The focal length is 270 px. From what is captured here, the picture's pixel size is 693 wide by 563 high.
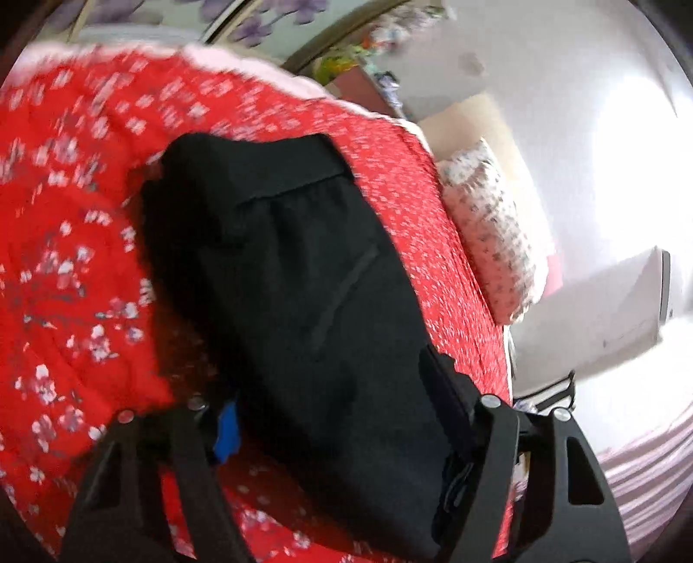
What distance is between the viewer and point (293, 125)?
0.239 metres

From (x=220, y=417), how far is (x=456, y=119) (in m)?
1.720

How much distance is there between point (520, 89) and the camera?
108.0 centimetres

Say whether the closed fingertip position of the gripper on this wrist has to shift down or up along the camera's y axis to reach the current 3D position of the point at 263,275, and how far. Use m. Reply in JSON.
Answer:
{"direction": "up", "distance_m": 0.038}

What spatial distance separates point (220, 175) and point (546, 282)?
6.704 feet

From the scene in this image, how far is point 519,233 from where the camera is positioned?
0.940 metres

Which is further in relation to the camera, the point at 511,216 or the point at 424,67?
the point at 424,67

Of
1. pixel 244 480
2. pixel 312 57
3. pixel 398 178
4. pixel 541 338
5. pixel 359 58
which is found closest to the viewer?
pixel 244 480

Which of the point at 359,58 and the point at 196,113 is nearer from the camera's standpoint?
the point at 196,113

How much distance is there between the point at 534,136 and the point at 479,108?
421mm

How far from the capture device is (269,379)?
97mm

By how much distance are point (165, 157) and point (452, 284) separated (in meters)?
0.641

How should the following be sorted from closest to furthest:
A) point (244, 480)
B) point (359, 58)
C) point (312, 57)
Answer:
point (244, 480) → point (359, 58) → point (312, 57)

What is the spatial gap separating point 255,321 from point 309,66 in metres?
1.867

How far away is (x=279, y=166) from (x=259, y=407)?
4.86 inches

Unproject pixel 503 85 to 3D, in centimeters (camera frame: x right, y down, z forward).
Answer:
(100.2, -125.9, 111.5)

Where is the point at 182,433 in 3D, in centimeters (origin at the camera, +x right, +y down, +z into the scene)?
(-4.7, 4.3, 5.7)

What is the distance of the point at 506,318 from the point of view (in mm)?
1054

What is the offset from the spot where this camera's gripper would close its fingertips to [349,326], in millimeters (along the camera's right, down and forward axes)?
(2, -11, 17)

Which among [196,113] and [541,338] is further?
[541,338]

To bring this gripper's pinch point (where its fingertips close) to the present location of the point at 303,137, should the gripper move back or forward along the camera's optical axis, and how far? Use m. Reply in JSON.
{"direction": "forward", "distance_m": 0.041}

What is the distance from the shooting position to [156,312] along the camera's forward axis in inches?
3.20

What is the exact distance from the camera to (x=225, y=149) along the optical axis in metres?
0.103

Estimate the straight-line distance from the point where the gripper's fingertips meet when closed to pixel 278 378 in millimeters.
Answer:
40

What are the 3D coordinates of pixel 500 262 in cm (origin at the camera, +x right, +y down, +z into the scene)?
(63.3, -8.7, 96.4)

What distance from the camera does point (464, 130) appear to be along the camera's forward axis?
50.31 inches

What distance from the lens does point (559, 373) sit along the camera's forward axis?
5.825 ft
